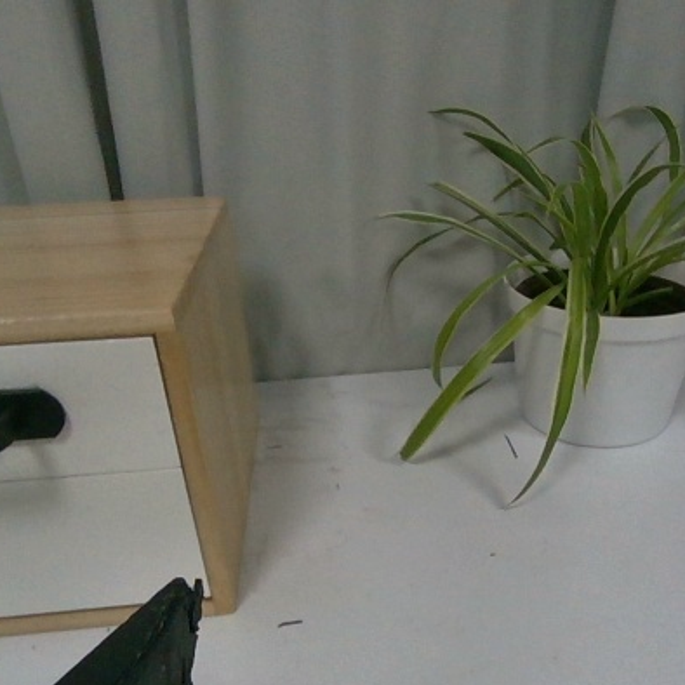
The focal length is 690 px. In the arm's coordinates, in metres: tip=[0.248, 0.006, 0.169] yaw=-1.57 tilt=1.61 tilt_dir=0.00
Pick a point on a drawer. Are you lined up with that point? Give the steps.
Drawer: at (7, 548)
Where the gripper would land if lowered straight down: below the image
Gap right in the image: about -0.236 m
Gap up in the image: about 0.243 m
Image right, in the arm's axes = (cos(yaw), sin(yaw)) = (cos(-1.57), sin(-1.57)) = (0.001, -1.000)
Image up, in the arm's axes = (-sin(yaw), cos(yaw)) = (1.000, 0.001)
Move = gap right * image right + gap up * image up = -0.236 * (0.001, -1.000) + 0.243 * (1.000, 0.001) = (0.243, 0.236) m
Target = tip + move = (0.248, 0.006) + (0.243, 0.236) = (0.491, 0.242) m
Distance to move = sqrt(0.243^2 + 0.236^2) = 0.339 m
Lined up (within 0.02 m)? 0.339 >= 0.02, so no
